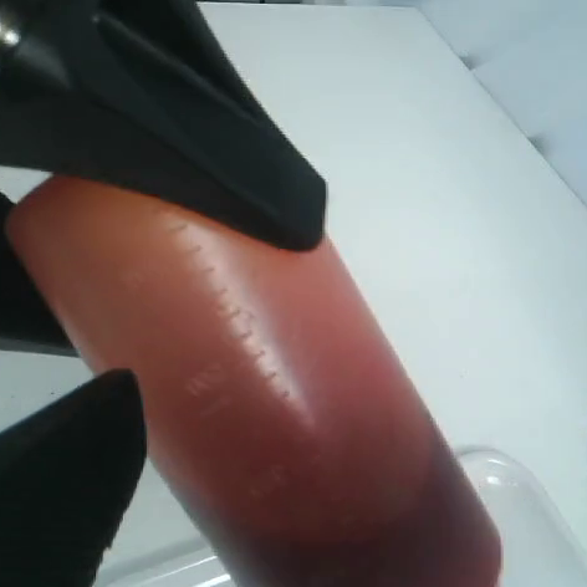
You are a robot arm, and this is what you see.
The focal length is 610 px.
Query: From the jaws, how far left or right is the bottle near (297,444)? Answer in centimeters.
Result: Left by 1.2 cm
